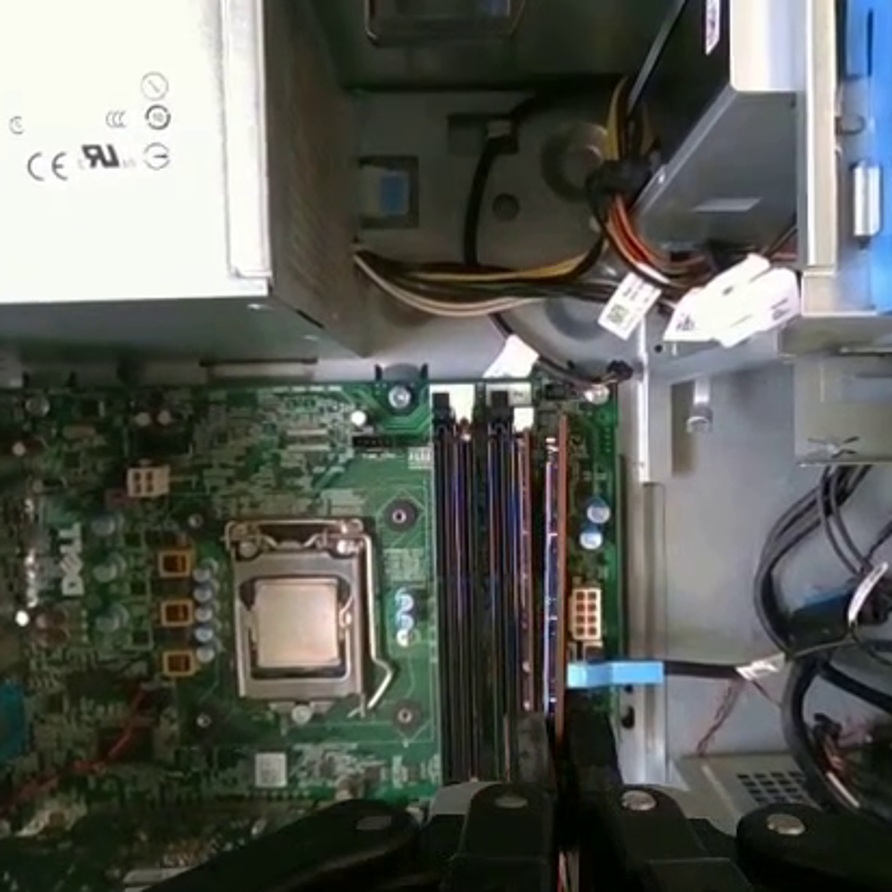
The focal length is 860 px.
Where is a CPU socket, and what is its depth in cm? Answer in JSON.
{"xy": [303, 569], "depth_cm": 31.1}
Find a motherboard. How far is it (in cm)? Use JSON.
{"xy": [264, 599], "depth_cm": 31.0}
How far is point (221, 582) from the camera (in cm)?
31.4
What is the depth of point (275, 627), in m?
0.311
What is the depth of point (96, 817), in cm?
31.4
